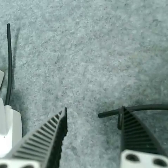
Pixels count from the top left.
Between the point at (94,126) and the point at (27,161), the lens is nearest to the point at (27,161).
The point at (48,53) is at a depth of 223 millimeters.
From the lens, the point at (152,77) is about 172 millimeters away.
